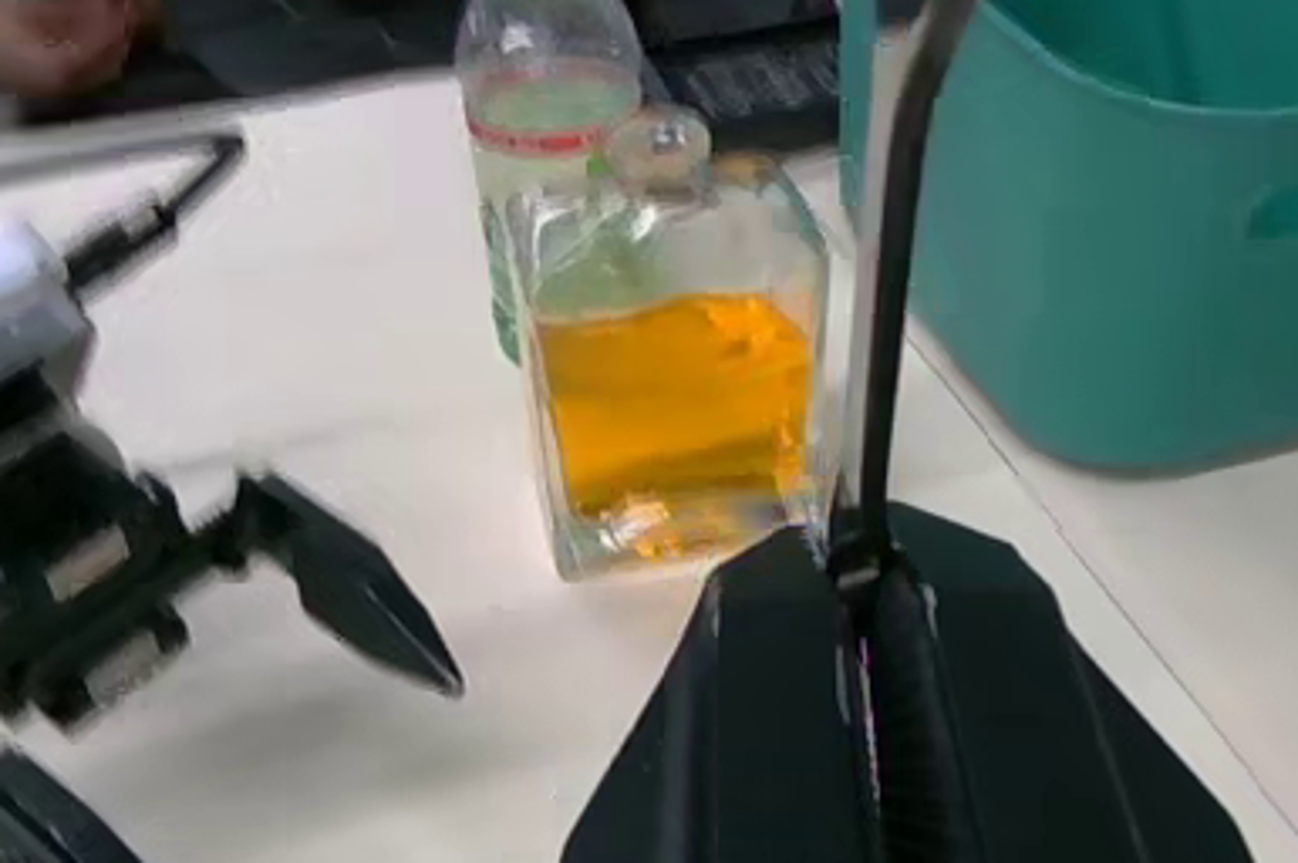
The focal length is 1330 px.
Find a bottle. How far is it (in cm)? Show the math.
Pixel: (551, 62)
Edges: (463, 88), (640, 62)
Size in the image = √((640 − 463)² + (88 − 62)²) = 179 px
Actual size ≈ 6.1 cm
Depth = focal length × actual size ÷ size in the image = 1330 × 6.1 ÷ 179 = 45.3 cm
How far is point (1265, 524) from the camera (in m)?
0.462
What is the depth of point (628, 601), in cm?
43.1
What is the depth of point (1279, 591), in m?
0.438
